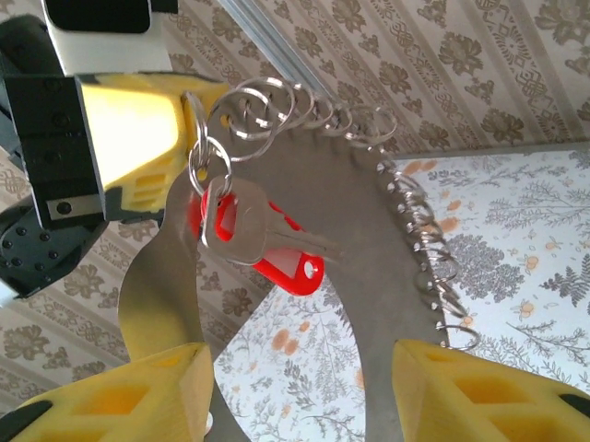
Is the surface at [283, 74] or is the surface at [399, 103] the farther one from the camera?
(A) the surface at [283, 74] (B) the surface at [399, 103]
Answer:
(A)
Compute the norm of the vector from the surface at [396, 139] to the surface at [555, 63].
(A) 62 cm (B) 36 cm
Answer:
(B)
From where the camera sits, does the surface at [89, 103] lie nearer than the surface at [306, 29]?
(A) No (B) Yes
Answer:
(B)
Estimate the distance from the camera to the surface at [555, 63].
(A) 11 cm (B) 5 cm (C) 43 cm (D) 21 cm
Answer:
(C)
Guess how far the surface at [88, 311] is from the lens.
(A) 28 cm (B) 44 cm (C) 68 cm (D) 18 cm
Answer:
(C)
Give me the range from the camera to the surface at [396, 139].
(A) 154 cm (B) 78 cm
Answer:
(B)
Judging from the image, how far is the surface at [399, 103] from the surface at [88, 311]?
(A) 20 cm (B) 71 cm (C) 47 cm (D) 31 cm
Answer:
(B)
